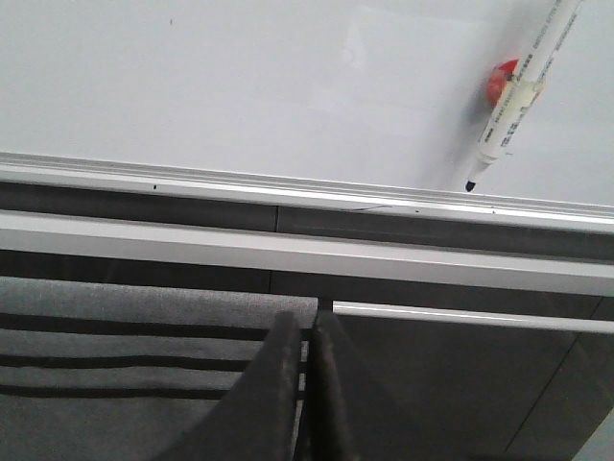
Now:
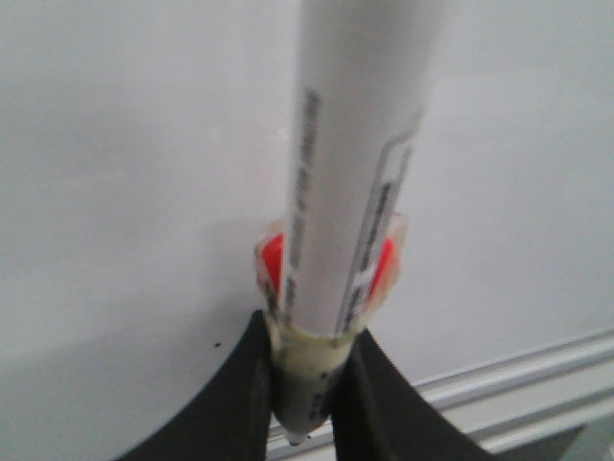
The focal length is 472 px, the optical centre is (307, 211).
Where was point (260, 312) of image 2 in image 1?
on the gripper
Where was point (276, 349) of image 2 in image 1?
on the gripper
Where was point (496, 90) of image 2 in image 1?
out of view
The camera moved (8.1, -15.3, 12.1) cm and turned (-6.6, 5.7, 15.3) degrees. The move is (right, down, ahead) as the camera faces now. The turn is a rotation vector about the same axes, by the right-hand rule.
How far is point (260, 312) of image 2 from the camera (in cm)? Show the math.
Same point in image 1: it moves with the camera, so can't triangulate
Depth ≈ 11.0 cm
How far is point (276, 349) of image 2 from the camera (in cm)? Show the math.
Same point in image 1: it moves with the camera, so can't triangulate
Depth ≈ 9.0 cm
